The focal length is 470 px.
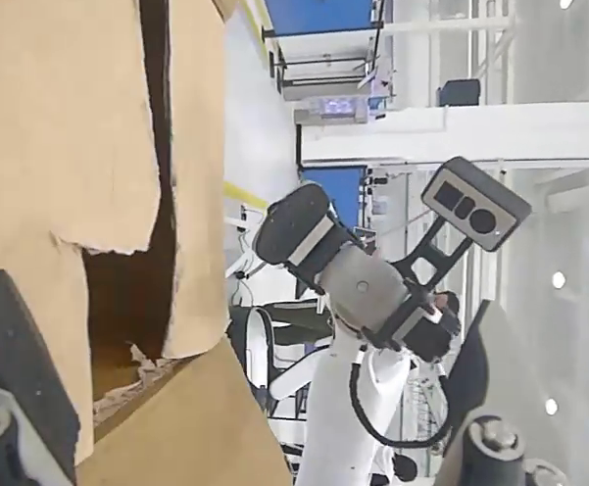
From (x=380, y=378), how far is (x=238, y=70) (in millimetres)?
3787

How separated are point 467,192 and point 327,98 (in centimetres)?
647.9

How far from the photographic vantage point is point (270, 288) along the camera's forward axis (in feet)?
11.824

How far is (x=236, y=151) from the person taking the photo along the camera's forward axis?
3793 millimetres

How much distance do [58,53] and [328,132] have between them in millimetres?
7096

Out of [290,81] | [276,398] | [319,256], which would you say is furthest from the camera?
[290,81]

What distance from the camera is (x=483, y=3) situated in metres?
7.656

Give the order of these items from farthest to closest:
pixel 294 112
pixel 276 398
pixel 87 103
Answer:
pixel 294 112, pixel 276 398, pixel 87 103

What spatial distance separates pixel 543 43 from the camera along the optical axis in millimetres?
7571

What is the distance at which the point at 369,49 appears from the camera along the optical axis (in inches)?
207.58

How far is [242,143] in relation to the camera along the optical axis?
3995mm

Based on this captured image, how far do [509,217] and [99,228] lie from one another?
27.6cm

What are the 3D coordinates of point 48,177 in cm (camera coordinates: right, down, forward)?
(-7.4, -2.0, 13.6)

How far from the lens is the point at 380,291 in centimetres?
32.2

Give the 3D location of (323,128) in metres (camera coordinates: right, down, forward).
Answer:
(0.425, -1.651, 7.032)

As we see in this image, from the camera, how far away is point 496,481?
0.068m

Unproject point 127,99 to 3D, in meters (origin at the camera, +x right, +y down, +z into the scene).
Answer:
(-0.065, -0.056, 0.182)

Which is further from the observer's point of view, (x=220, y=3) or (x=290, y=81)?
(x=290, y=81)

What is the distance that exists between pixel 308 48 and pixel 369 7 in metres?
1.178

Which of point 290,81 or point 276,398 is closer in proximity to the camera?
point 276,398

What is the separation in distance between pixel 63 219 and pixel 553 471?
0.139 metres

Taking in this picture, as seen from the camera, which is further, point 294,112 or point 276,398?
point 294,112

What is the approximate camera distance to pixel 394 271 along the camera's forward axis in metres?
0.323
